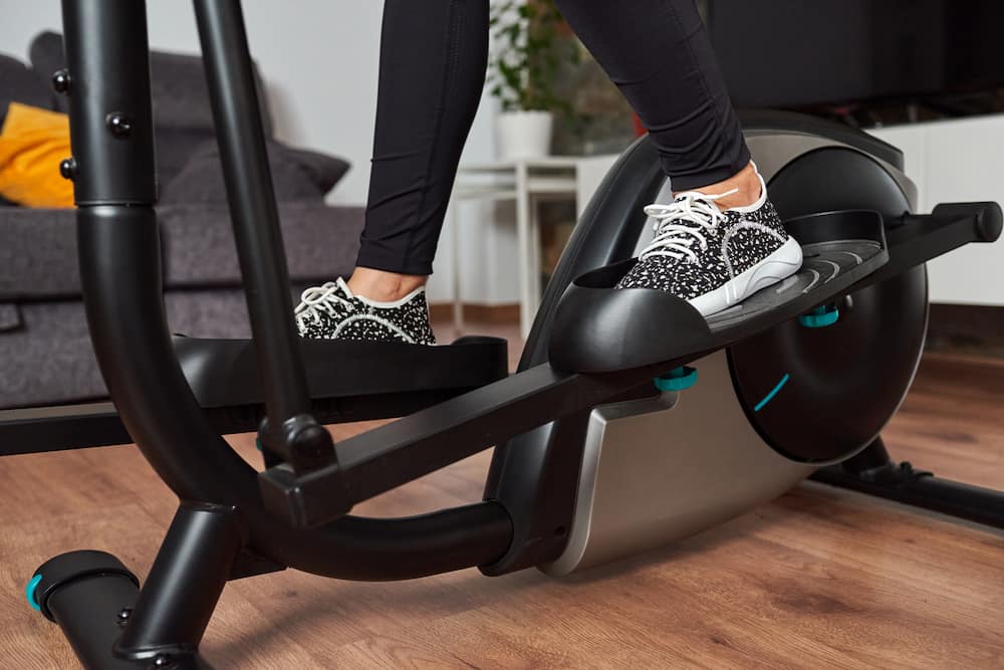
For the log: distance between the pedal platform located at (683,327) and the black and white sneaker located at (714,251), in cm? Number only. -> 11
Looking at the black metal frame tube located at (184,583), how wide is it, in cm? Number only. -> 6
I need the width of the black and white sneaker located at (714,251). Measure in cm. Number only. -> 11
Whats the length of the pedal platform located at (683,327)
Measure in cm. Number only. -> 32
